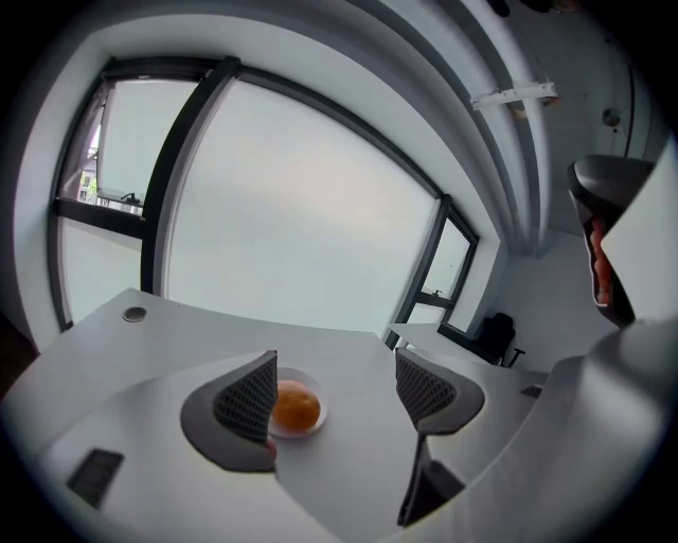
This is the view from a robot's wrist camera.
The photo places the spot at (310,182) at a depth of 73.3 cm.
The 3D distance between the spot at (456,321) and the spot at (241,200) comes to 227.9 cm.
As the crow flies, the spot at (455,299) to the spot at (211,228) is 226.4 cm.
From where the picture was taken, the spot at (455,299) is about 163.8 cm away.
